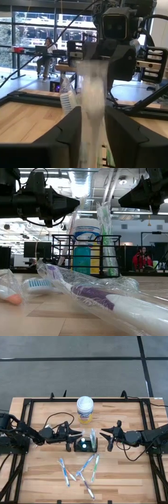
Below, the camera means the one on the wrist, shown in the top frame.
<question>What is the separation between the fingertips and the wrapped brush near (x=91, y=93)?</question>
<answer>13 mm</answer>
